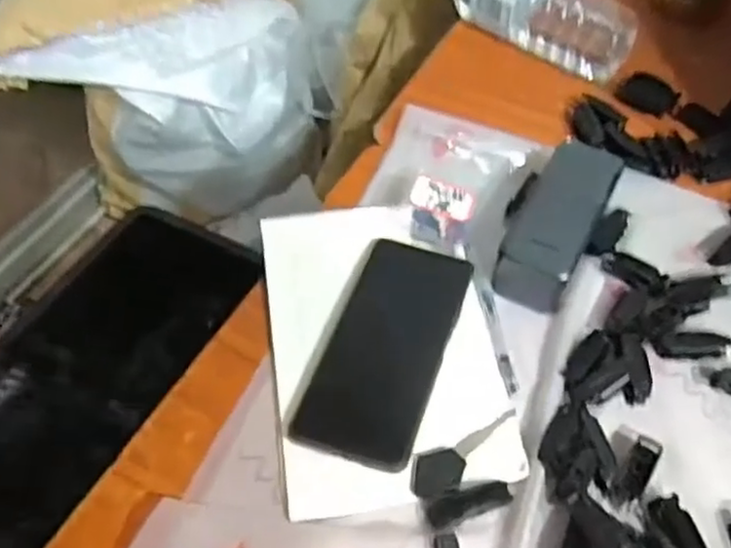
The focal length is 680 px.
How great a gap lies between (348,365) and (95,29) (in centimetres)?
74.0

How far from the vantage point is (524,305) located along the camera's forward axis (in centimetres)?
48.2

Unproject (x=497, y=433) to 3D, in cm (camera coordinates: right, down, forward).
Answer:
(8.4, 10.2, 42.3)

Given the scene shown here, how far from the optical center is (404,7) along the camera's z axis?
0.83 m

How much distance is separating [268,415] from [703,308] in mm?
308

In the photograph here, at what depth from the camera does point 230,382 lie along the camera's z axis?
1.500 feet

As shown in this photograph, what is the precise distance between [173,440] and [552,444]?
0.24m

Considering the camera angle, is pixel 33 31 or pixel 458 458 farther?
pixel 33 31

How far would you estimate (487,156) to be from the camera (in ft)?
1.85

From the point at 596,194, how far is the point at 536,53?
8.78 inches

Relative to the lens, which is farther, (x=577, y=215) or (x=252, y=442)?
(x=577, y=215)

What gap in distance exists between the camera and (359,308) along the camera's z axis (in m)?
0.47

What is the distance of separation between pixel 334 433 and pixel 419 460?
0.186ft

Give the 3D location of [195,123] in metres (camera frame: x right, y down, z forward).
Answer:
(-0.254, -0.226, 1.047)

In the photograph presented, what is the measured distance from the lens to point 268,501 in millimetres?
409

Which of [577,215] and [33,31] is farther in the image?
[33,31]

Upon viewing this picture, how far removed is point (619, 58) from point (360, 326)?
14.19 inches

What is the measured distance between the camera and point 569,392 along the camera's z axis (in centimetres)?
43.7

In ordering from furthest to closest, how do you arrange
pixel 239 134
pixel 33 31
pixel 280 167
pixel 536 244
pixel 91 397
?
pixel 280 167
pixel 239 134
pixel 33 31
pixel 91 397
pixel 536 244

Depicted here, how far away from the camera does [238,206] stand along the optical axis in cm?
115.2

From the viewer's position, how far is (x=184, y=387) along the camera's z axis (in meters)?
0.45

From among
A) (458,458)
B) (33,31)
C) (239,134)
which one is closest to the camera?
(458,458)

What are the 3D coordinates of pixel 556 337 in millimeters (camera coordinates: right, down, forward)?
(135, 45, 466)
